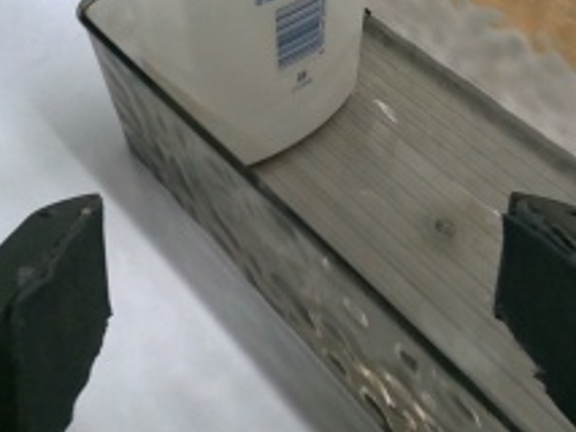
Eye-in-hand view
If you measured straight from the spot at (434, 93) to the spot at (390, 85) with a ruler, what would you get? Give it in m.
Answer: 0.021 meters.
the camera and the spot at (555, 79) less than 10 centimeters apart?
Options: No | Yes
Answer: No
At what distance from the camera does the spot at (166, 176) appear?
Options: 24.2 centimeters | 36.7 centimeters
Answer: 24.2 centimeters
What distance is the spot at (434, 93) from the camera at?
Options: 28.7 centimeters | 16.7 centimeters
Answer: 28.7 centimeters
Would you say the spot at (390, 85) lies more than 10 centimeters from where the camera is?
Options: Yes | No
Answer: Yes
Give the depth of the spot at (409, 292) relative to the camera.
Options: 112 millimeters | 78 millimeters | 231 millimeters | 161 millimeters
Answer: 231 millimeters
